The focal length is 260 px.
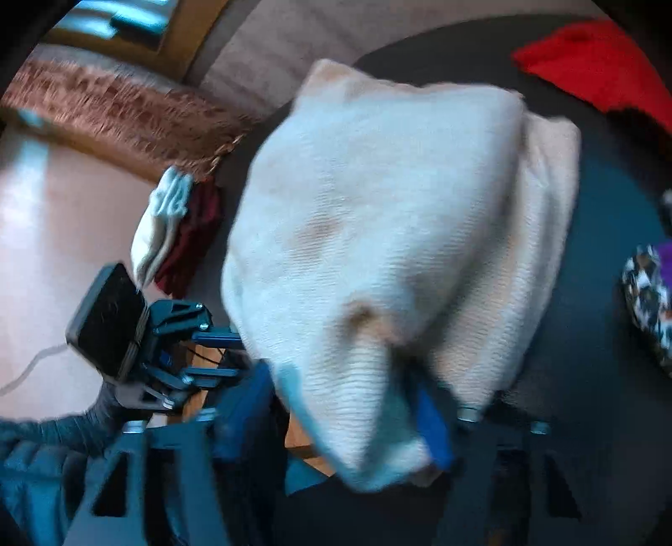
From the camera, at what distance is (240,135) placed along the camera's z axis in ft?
2.252

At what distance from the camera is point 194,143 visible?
2.242 ft

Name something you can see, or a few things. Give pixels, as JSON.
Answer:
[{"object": "patterned cloth", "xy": [651, 303]}, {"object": "cream garment", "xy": [379, 261]}]

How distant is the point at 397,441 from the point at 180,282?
61.2 centimetres

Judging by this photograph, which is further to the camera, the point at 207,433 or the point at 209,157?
the point at 209,157

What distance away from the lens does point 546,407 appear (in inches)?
3.40

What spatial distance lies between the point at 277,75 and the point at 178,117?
348mm

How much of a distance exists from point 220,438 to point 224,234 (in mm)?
471

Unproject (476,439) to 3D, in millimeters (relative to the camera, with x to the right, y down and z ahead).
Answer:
(39, 41, 56)

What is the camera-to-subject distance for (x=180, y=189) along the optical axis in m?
0.505

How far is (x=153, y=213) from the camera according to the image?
458mm

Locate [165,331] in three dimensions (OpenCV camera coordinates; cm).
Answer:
(-16.0, 3.7, 20.4)

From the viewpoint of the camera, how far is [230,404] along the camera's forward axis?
72mm

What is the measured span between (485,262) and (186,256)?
59.1 cm

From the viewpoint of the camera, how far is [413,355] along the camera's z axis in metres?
0.099

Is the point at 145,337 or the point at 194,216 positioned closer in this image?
the point at 145,337

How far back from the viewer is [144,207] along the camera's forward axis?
1.229 meters

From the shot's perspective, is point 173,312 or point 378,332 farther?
point 173,312
